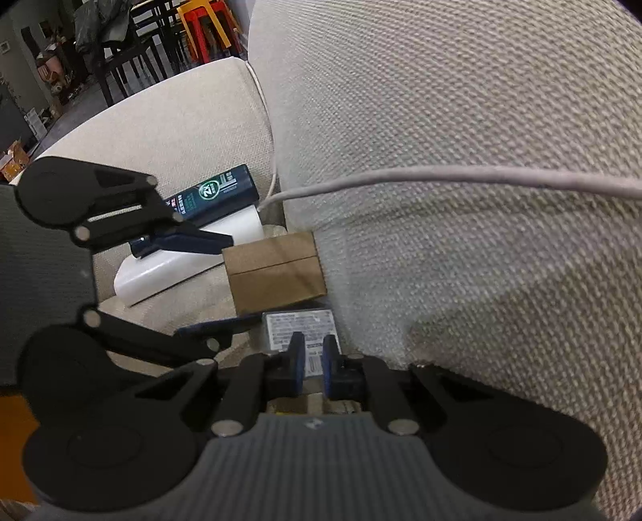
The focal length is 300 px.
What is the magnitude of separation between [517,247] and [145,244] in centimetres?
29.4

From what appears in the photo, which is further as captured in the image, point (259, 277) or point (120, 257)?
point (120, 257)

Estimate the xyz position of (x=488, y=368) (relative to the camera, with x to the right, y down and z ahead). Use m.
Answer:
(0.051, 0.029, 0.078)

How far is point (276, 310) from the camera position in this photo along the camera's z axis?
0.190 metres

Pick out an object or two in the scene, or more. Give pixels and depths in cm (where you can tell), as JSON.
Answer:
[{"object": "dark blue bottle", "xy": [216, 194], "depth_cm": 26.4}, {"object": "white roll", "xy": [188, 263], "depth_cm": 26.3}, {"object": "grey labelled box", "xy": [300, 326]}, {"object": "armrest", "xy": [160, 116], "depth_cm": 29.1}, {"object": "brown cardboard box", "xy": [277, 271], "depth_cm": 19.0}]

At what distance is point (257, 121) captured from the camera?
297 millimetres

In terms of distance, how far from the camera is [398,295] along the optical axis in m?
0.121

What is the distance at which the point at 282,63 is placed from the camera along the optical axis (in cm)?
19.8

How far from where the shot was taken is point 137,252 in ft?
0.846

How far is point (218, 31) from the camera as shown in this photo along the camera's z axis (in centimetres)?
136.6

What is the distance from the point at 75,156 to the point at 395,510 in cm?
45.0

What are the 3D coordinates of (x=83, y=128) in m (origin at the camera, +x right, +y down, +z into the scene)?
(-0.335, -0.203, 0.289)

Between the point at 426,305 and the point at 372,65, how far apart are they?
9.7 centimetres

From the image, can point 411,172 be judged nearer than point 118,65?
Yes

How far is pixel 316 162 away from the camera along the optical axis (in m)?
0.171

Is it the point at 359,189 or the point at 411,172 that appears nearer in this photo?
the point at 411,172

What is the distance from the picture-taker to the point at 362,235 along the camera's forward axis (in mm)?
138

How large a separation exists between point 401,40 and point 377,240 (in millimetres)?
83
